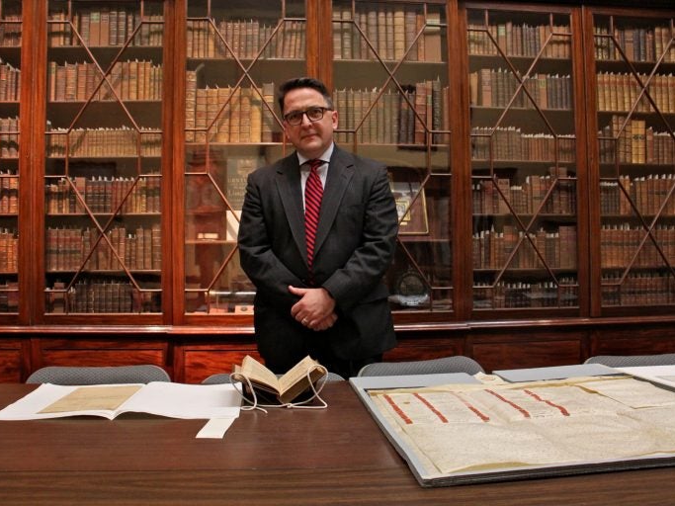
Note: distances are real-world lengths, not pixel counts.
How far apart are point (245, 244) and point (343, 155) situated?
524 mm

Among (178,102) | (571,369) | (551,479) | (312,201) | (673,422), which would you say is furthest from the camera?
(178,102)

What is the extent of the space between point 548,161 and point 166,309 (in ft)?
7.68

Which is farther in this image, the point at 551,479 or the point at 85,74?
the point at 85,74

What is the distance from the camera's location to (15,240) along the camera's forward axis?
9.42 feet

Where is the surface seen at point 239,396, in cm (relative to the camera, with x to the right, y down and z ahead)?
(-24, 35, 131)

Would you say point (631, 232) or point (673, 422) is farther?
point (631, 232)

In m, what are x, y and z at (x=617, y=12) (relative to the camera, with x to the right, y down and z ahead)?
(1.65, -1.42, 3.24)

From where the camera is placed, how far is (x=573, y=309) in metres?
3.15

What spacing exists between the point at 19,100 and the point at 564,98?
308cm

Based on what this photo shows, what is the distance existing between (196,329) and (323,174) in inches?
47.4

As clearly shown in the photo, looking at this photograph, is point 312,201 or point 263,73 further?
point 263,73

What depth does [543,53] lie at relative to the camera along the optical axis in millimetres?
3194

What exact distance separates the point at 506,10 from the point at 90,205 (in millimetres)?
2619

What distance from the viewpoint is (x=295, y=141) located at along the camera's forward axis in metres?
2.06

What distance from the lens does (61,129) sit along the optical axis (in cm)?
291

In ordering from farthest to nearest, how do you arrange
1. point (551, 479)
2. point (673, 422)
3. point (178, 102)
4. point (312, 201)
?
point (178, 102), point (312, 201), point (673, 422), point (551, 479)

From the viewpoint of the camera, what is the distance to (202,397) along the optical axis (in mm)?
1302

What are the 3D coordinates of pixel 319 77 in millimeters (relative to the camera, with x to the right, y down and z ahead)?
(-98, -962, 2953)

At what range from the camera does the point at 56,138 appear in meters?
2.90

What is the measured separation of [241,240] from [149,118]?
1309mm

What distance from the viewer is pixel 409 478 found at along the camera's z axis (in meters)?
0.83

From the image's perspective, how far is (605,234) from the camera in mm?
3209
